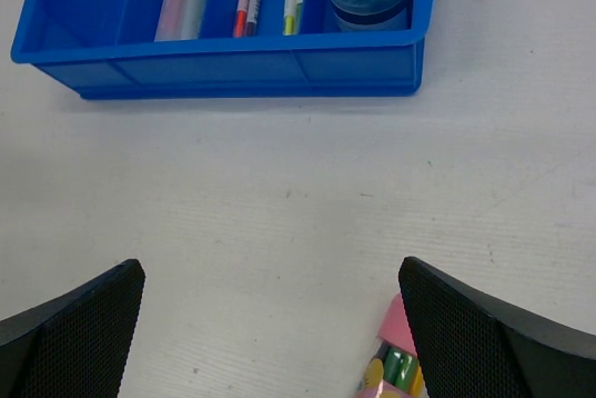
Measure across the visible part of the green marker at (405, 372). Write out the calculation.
Actual size ≈ 2.1 cm
Opposite edges: (400, 389), (412, 356)
Apparent size = sqrt((412 - 400)^2 + (389 - 356)^2) = 35 px
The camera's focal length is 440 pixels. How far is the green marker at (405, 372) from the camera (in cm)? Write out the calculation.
Depth = focal length * actual size / apparent size = 440 * 2.1 / 35 = 26.4 cm
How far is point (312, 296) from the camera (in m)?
0.332
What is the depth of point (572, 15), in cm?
31.9
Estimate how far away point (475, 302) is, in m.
0.098
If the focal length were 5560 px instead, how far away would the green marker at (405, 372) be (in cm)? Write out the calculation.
Depth = focal length * actual size / apparent size = 5560 * 2.1 / 35 = 333.6 cm
